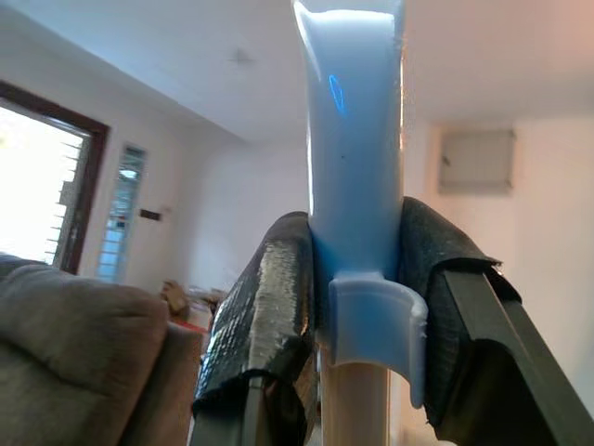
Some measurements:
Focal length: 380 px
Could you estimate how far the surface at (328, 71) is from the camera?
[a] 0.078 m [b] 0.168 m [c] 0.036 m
a
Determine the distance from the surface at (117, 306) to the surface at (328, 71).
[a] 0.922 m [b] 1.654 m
a
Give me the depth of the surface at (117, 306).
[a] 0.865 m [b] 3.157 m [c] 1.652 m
a
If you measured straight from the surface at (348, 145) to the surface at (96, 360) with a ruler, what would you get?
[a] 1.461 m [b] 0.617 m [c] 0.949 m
c
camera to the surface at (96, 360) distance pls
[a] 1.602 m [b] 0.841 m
b
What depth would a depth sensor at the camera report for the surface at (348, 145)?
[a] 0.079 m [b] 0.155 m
a
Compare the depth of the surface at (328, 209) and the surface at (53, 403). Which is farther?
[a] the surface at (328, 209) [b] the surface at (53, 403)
b
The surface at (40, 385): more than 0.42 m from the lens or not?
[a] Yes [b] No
a
